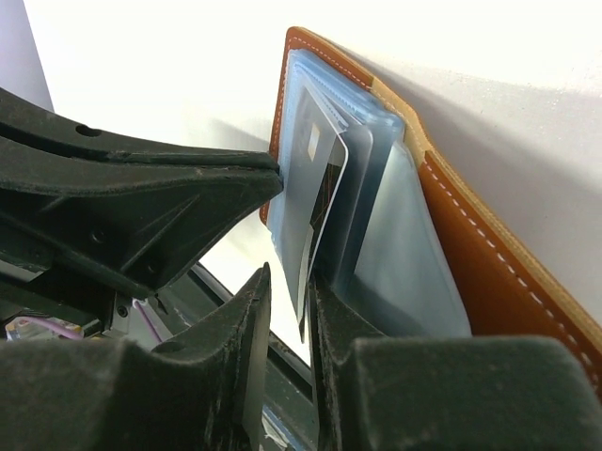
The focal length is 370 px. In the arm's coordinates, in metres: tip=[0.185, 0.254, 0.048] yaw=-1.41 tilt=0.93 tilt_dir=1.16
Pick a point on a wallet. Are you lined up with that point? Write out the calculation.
Wallet: at (511, 296)
Spot straight below the gripper: (345, 249)
Offset right in the picture ≈ 0.080 m
Offset up in the picture ≈ 0.032 m, after correcting for the viewing angle (in raw pixels, the point is below the landing spot)
Picture right, in the arm's axes = (cos(yaw), sin(yaw)) = (cos(-1.41), sin(-1.41)) = (0.160, -0.987)
Picture up, in the arm's axes = (-sin(yaw), cos(yaw)) = (0.987, 0.160)
Move = offset right × picture right + offset up × picture up = 0.080 × (0.160, -0.987) + 0.032 × (0.987, 0.160) = (0.044, -0.074) m
Target = tip + move = (0.185, 0.254) + (0.044, -0.074) = (0.229, 0.180) m
Length of the move = √(0.044² + (-0.074)²) = 0.086 m
Lined up (within 0.02 m)? 0.086 ≥ 0.02, so no
